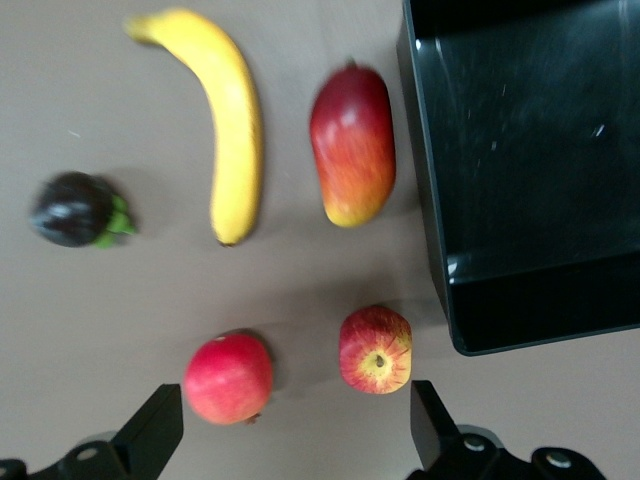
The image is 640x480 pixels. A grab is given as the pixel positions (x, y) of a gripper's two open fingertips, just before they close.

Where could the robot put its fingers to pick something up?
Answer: [[326, 351], [423, 337]]

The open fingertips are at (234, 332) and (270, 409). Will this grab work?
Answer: Yes

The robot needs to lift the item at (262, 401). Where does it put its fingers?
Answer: [[184, 357], [276, 394]]

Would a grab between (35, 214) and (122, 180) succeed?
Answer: Yes

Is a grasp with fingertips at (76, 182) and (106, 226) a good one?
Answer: No

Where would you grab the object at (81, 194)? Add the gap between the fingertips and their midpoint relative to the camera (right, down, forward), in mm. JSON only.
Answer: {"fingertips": [[62, 248], [111, 174]], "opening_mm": 85, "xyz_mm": [-202, -27, 328]}

